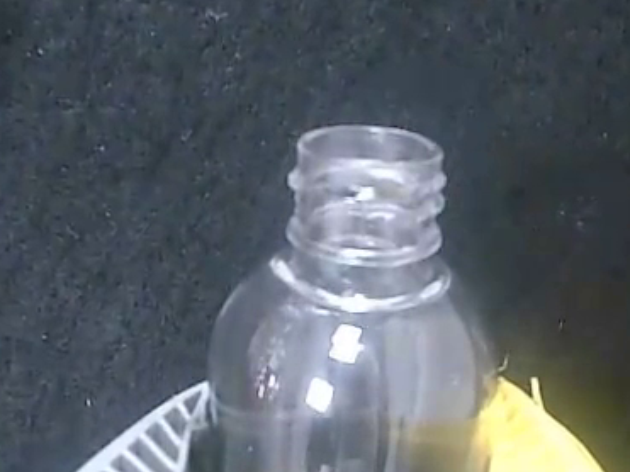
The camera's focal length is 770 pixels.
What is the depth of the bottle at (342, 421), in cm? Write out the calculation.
True span ≈ 3.6 cm
Endpoints: (214, 421), (474, 421)
Span in the image = 474 - 214 = 260 px
Depth = focal length · true span / span in the image = 770 · 3.6 / 260 = 10.7 cm
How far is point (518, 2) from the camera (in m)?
0.18
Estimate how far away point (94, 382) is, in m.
0.17
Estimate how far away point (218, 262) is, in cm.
16.9
